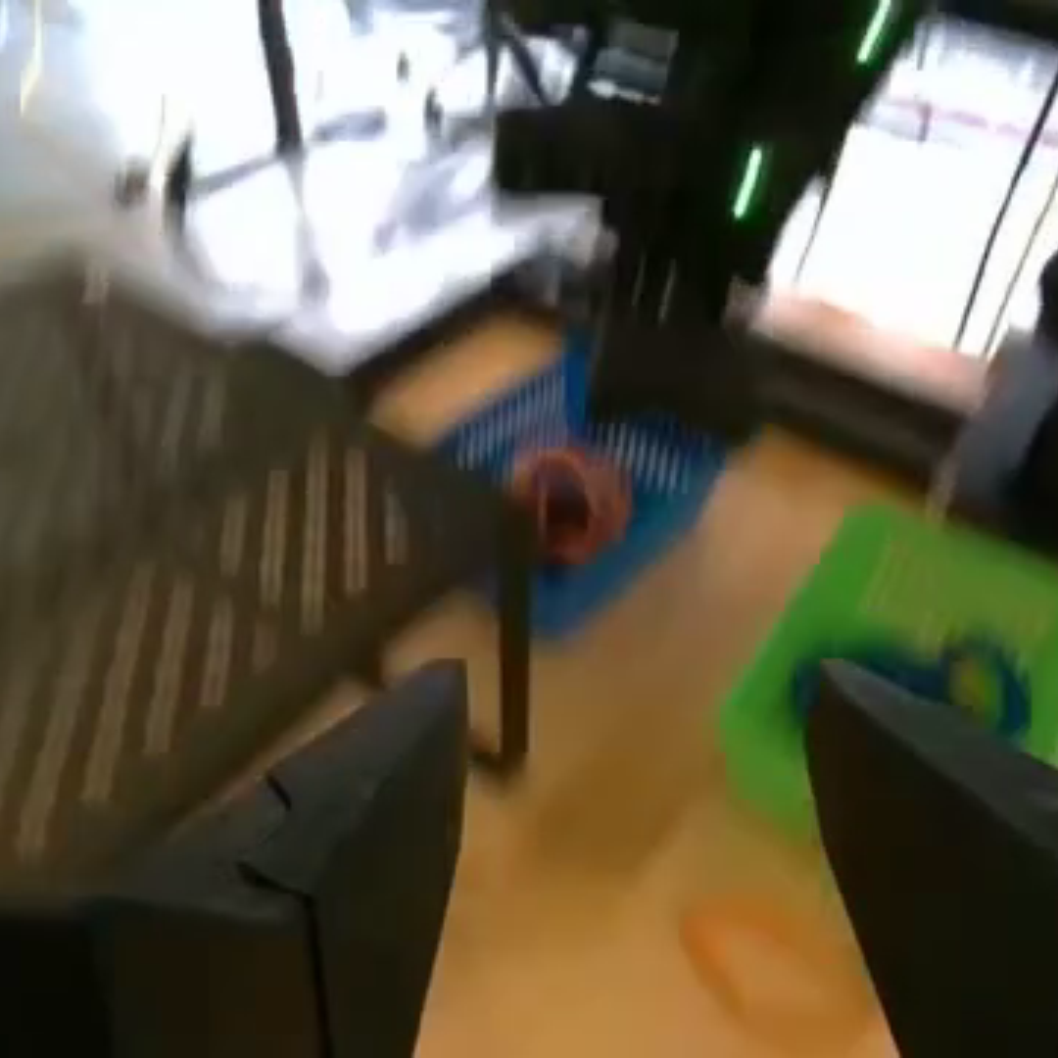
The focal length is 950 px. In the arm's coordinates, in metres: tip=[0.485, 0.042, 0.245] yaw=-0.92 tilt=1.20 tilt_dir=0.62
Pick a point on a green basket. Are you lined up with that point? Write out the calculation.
Green basket: pixel (912, 583)
Where the gripper would land, going straight down: (562, 1041)
Gap right in the image ≈ 0.173 m
Gap up in the image ≈ 0.243 m
Image right, in the arm's axes = (cos(yaw), sin(yaw)) = (cos(-0.92), sin(-0.92)) = (0.606, -0.796)
Image up, in the arm's axes = (-sin(yaw), cos(yaw)) = (0.796, 0.606)
Move = gap right × image right + gap up × image up = 0.173 × (0.606, -0.796) + 0.243 × (0.796, 0.606) = (0.298, 0.010) m
Target = tip + move = (0.485, 0.042) + (0.298, 0.010) = (0.783, 0.052) m
Length of the move = √(0.298² + 0.010²) = 0.298 m
Lined up (within 0.02 m)? 0.298 ≥ 0.02, so no
